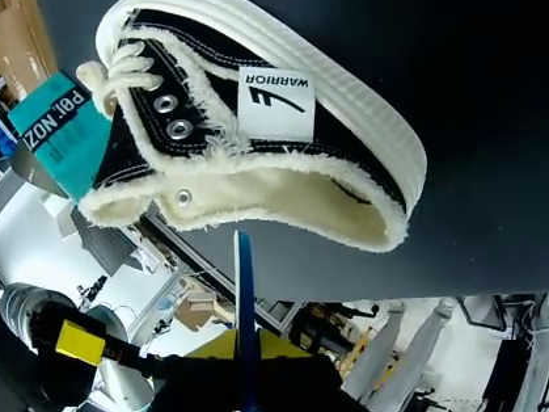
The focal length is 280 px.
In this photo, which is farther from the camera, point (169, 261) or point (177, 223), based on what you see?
point (169, 261)

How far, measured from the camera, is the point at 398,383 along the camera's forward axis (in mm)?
1273

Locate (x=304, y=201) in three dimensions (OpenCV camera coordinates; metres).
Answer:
(0.020, -0.003, 0.179)

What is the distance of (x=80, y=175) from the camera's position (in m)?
0.390

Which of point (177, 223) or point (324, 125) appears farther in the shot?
point (177, 223)

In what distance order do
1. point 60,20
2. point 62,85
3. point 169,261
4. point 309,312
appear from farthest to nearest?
point 309,312 → point 169,261 → point 62,85 → point 60,20

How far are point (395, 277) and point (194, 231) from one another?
1.566 feet

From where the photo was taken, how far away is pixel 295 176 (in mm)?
187

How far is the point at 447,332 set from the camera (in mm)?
1679

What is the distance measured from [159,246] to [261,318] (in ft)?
2.160

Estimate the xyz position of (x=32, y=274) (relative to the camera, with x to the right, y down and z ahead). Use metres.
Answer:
(-2.973, 0.817, 2.343)

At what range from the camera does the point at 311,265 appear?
349mm

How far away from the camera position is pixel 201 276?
1345mm

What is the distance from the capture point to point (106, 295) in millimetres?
2527

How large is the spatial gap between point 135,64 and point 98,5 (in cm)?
18.4

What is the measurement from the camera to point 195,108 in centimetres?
11.5

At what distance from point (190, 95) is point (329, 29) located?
0.259 ft

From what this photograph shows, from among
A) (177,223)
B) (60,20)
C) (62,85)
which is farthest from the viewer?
(62,85)

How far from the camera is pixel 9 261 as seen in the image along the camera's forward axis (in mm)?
2227

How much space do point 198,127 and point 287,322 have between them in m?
1.496

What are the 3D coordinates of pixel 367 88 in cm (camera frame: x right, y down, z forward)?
(5.1, -6.3, 13.2)

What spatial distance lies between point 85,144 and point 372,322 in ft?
8.274

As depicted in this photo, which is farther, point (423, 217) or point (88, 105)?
point (88, 105)
